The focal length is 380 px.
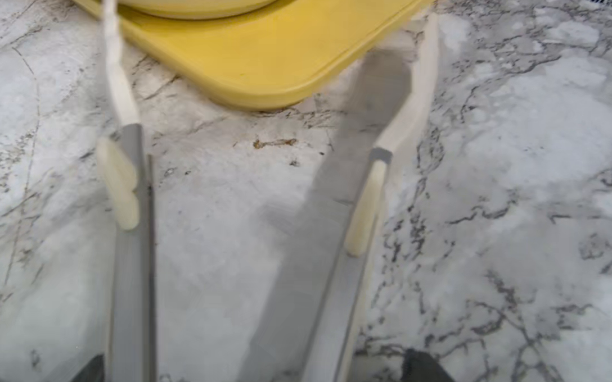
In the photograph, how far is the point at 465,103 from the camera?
0.174 metres

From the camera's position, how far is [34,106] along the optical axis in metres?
0.147

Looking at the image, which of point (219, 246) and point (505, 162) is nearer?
point (219, 246)

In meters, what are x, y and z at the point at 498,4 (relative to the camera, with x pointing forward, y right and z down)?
(0.265, 0.127, -0.118)

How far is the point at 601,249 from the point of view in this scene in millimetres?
132

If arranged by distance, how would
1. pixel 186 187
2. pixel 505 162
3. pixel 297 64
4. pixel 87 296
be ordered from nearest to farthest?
pixel 87 296
pixel 186 187
pixel 505 162
pixel 297 64

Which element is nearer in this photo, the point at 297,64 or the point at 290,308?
the point at 290,308

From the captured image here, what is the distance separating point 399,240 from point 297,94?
2.53 inches

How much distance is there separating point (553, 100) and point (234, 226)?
154 millimetres

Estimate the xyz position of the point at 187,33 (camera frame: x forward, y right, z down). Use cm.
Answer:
(18.8, -6.3, -7.7)

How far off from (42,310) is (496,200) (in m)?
0.147

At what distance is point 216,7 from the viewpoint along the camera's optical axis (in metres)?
0.183

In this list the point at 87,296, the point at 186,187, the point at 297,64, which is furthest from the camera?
the point at 297,64

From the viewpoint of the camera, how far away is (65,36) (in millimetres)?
184

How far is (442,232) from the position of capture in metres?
0.130

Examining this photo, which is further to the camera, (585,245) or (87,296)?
(585,245)

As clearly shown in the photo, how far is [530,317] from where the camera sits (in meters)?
0.115

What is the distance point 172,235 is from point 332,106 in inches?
3.41

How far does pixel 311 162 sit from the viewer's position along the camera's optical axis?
0.142 meters

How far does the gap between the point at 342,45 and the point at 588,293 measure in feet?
0.445

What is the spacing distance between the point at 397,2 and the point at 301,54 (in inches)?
3.49

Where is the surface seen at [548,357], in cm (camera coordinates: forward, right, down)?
(10.8, 6.2, 4.0)

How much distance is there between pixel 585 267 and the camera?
127mm
